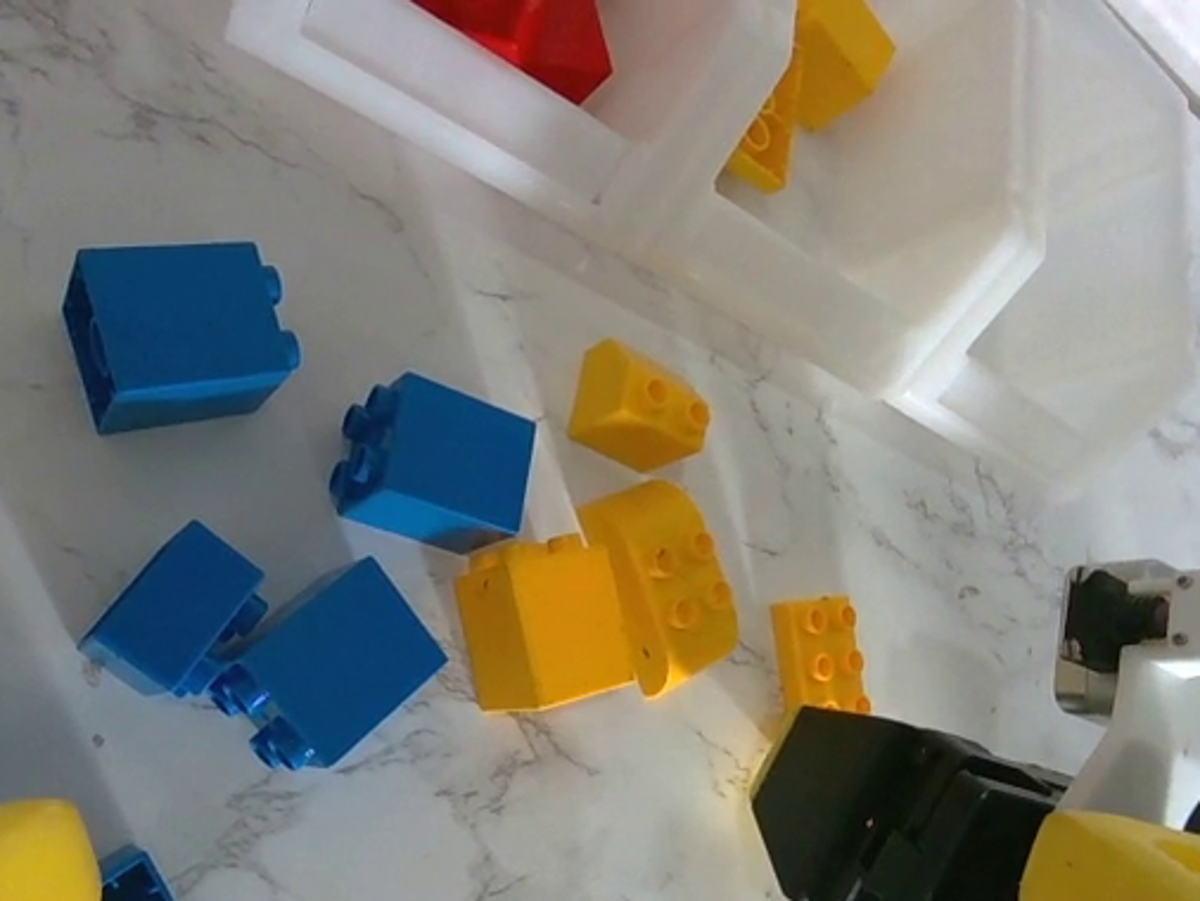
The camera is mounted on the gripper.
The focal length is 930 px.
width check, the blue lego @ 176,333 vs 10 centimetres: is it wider No
